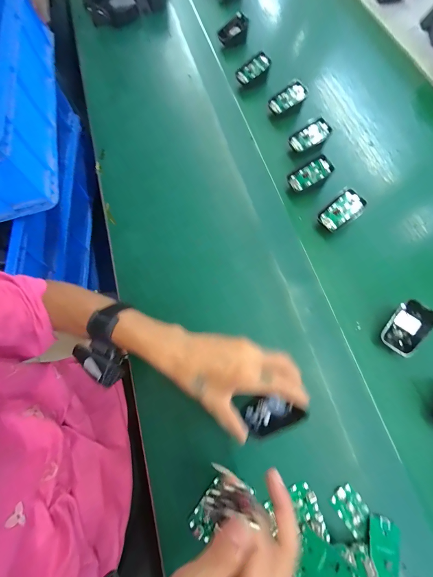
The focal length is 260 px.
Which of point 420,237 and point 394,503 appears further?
point 420,237

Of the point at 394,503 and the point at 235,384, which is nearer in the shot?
the point at 235,384

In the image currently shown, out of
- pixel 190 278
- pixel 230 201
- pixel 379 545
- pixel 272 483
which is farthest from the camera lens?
pixel 190 278

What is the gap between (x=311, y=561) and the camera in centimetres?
26.6

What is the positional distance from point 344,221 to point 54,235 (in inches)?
24.56

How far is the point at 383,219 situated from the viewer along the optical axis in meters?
0.608

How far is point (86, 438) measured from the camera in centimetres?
37.5

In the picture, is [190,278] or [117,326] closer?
[117,326]

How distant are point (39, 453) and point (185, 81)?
0.722 m

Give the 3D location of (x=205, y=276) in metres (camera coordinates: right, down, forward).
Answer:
(-0.022, -0.026, 0.537)

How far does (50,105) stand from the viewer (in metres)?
0.647

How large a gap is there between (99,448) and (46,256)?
429 mm

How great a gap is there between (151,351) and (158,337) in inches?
0.85

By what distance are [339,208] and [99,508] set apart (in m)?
0.555

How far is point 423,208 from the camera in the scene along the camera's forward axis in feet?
1.848

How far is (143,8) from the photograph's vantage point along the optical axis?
2.072ft

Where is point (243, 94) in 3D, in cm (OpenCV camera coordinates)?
(5.8, -42.0, 55.9)

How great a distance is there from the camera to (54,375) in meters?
0.394

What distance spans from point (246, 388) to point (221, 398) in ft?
0.101

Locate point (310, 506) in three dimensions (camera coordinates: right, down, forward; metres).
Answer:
(0.106, 0.248, 0.293)

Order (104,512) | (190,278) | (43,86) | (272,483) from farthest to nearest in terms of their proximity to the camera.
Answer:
(43,86) → (190,278) → (104,512) → (272,483)

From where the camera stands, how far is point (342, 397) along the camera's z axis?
35.5 cm

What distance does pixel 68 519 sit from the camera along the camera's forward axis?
33.4cm
